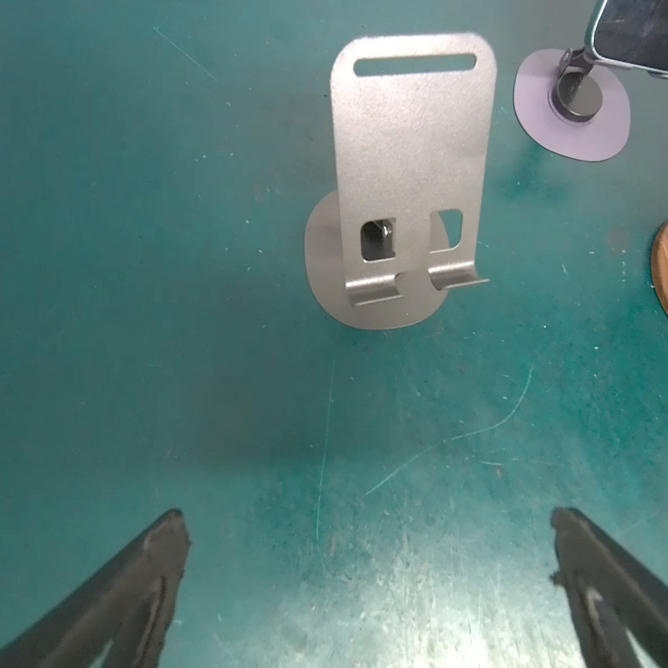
- i need the depth for the grey stand @ 411,123
Report lengths in centimetres. Roughly is fine.
- 13 cm
- sideways + vertical offset from gripper axis to the grey stand @ 411,123
Report lengths in centimetres. Roughly is fine.
- right: 2 cm and up: 9 cm
